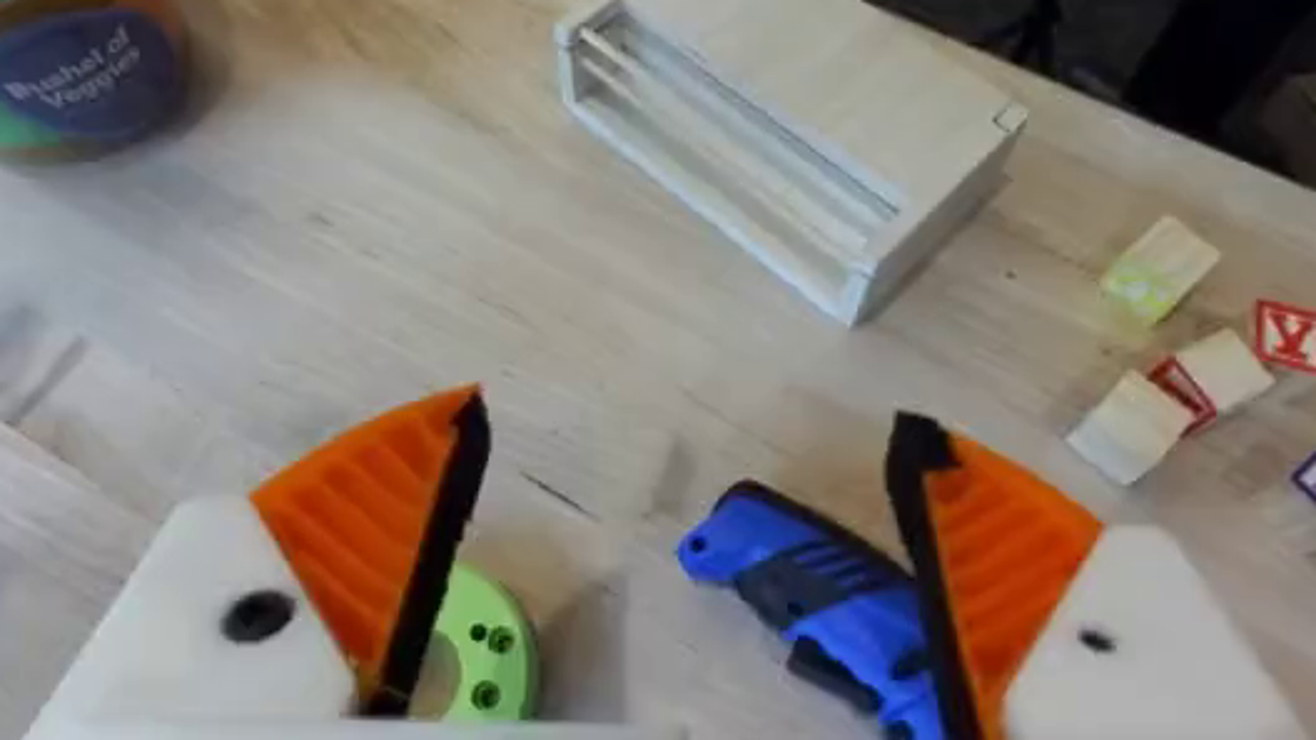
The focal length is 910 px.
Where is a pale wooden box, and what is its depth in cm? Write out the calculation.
Pixel: (783, 115)
Edges: (695, 211), (858, 0)
Size in the image = sqrt((858 - 695)**2 + (211 - 0)**2) = 267 px
Actual size ~ 12.1 cm
Distance from the camera = focal length * actual size / size in the image = 910 * 12.1 / 267 = 41.2 cm
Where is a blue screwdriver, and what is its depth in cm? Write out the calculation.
Pixel: (831, 614)
Edges: (804, 677), (891, 562)
Size in the image = sqrt((891 - 804)**2 + (677 - 562)**2) = 144 px
Actual size ~ 5.1 cm
Distance from the camera = focal length * actual size / size in the image = 910 * 5.1 / 144 = 32.2 cm
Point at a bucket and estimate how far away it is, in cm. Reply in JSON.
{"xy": [23, 33], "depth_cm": 36.0}
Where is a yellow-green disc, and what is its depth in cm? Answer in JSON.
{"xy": [472, 654], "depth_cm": 32.3}
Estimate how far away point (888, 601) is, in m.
0.314
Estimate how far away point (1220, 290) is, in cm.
41.6
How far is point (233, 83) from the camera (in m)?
0.460
